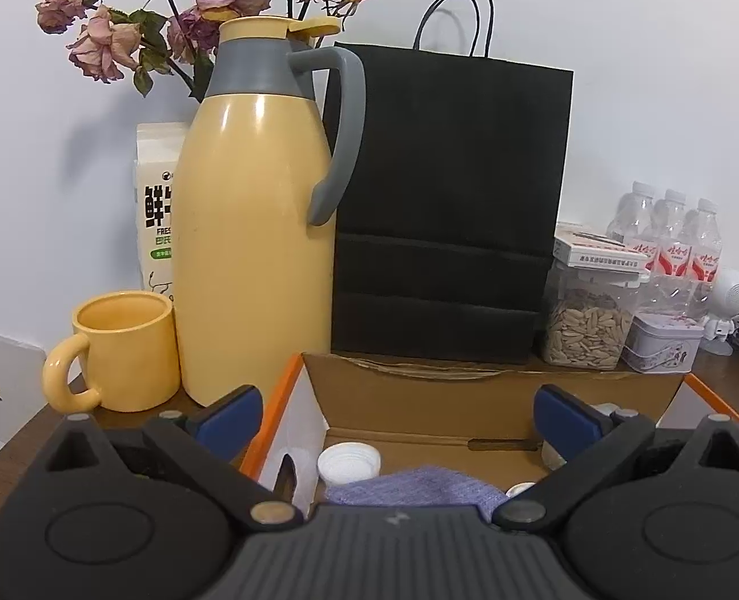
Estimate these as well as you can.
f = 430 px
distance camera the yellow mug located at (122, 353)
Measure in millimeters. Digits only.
298
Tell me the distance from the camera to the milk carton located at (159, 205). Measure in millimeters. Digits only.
369
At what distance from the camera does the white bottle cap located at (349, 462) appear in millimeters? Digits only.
270
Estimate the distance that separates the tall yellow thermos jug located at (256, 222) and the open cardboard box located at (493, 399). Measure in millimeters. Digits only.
216
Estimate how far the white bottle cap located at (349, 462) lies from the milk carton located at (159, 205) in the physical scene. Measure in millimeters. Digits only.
290
